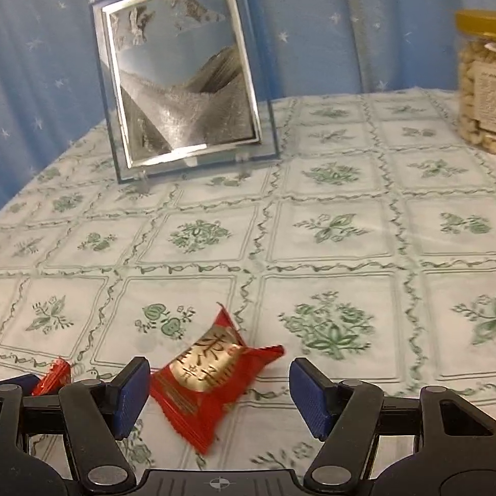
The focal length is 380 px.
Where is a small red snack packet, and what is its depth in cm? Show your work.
Pixel: (201, 385)
Edges: (171, 424), (240, 335)
Span in the image = sqrt((240 - 171)**2 + (424 - 335)**2) = 113 px
Real span ~ 5.4 cm
Distance = focal length * real span / span in the image = 380 * 5.4 / 113 = 18.2 cm
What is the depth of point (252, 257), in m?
0.26
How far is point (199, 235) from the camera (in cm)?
29.8
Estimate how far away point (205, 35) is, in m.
0.32
